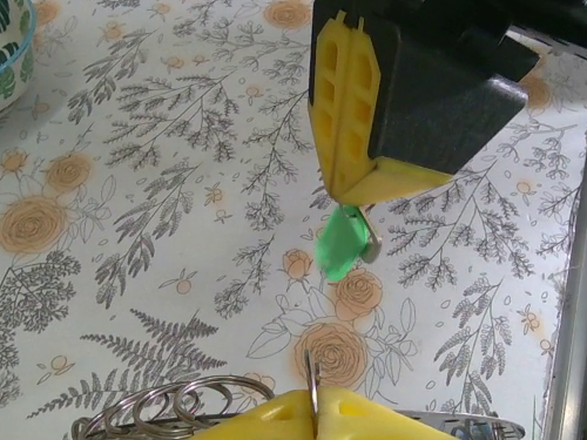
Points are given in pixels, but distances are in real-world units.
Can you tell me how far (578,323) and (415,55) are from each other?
21.1 cm

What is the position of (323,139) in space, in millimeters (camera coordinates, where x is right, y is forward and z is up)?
(11, 169, 29)

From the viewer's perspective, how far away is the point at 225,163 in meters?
0.307

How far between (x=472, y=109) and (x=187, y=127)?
0.227 m

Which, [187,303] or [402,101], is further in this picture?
[187,303]

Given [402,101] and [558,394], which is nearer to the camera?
[402,101]

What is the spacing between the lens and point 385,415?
7.5 centimetres

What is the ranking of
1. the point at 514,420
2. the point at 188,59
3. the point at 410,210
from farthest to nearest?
1. the point at 188,59
2. the point at 410,210
3. the point at 514,420

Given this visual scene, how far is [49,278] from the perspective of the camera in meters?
0.261

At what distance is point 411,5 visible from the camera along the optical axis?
0.119 m

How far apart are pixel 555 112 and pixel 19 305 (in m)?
0.381

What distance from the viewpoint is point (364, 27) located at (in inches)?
5.17

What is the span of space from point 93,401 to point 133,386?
0.066 feet

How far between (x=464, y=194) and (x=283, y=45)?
0.187 m

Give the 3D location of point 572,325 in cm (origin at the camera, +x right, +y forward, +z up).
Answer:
(15.9, 25.0, -6.0)

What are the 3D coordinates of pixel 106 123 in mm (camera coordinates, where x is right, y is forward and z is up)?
(-130, 324, 66)

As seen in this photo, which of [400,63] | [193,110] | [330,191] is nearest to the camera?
[400,63]

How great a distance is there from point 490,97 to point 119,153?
0.806 ft

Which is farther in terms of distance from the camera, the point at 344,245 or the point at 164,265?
the point at 164,265

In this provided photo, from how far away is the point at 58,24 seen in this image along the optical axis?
38.1 centimetres

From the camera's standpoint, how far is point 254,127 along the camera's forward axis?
325 millimetres

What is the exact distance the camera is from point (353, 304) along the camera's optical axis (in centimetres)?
25.5

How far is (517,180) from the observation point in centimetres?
30.5
